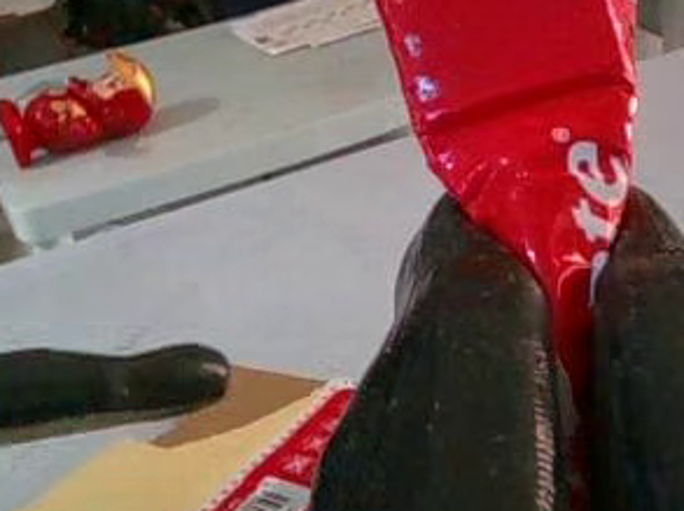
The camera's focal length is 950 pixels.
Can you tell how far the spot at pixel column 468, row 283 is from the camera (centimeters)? approx. 7.2 centimeters
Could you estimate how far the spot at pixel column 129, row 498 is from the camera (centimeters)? approx. 28.0 centimeters
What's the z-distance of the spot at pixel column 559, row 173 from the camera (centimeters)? approx. 8.2 centimeters
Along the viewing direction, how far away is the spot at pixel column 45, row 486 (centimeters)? approx. 29.2 centimeters
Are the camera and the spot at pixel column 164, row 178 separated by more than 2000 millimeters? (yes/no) no
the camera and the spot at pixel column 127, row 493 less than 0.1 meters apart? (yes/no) no
